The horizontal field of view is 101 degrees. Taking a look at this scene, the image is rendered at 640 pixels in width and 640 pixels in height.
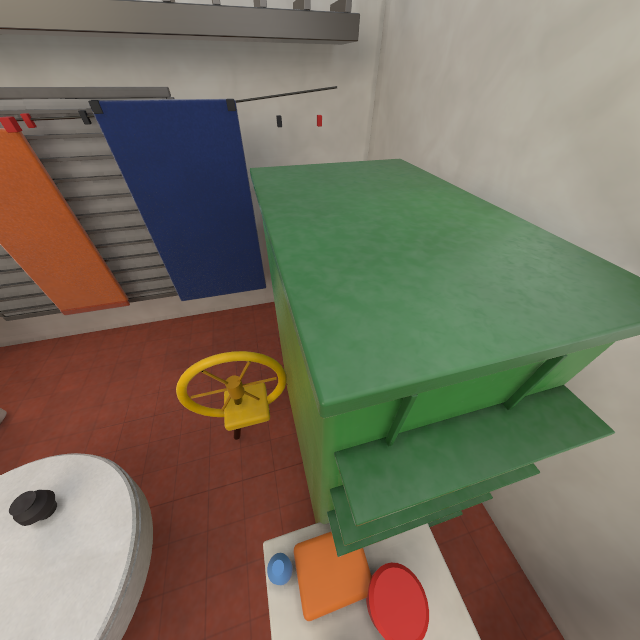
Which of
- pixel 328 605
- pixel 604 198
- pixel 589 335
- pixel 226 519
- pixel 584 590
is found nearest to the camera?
pixel 589 335

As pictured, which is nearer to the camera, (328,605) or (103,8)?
(328,605)

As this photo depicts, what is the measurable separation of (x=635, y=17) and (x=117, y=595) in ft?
11.43

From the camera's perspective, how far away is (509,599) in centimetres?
190.5

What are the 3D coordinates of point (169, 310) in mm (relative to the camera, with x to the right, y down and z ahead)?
(-2257, -142, 3911)

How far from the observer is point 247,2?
2.16m

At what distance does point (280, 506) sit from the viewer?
230.0 centimetres

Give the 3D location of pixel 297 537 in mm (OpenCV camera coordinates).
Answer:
(-133, 1289, 1546)

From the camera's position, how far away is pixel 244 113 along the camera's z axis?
2.62 metres

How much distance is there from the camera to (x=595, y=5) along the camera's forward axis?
109.2 centimetres

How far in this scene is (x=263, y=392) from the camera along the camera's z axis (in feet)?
7.64

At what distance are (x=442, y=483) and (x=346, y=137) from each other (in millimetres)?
3432

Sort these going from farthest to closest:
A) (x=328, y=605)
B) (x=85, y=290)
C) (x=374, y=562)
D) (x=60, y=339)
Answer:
(x=60, y=339) > (x=85, y=290) > (x=374, y=562) > (x=328, y=605)

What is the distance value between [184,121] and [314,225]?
5.930 ft

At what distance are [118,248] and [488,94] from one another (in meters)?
3.31

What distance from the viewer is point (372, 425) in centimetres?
71.5

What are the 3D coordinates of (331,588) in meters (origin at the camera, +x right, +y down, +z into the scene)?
(0.058, 1.364, 1.325)

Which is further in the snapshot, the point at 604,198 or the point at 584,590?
the point at 584,590

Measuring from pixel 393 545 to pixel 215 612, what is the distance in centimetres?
143.0

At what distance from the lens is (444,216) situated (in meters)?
1.05

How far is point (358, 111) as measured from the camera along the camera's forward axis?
2872 mm

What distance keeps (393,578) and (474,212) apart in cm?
175.0

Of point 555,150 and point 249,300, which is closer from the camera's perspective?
point 555,150
